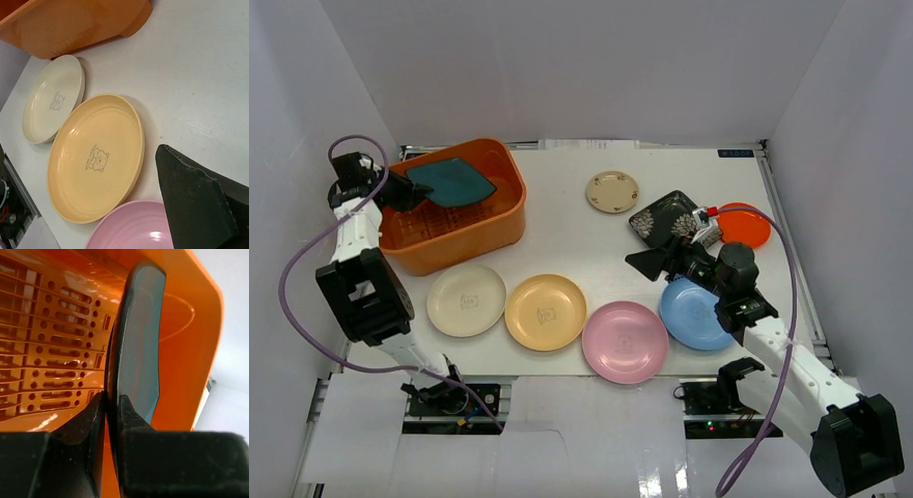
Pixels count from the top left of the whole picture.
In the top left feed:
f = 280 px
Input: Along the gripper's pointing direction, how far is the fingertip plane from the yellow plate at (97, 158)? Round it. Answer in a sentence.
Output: Along where the gripper points, the separation between its tips and the yellow plate at (97, 158) is 14 centimetres.
